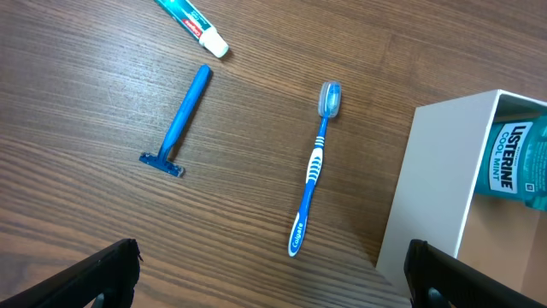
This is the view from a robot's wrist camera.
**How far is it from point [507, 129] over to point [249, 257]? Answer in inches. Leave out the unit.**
10

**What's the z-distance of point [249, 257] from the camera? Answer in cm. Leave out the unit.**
29

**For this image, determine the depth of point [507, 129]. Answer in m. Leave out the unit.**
0.22

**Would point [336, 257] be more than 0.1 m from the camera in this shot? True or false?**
True

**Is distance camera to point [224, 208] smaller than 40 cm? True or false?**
True

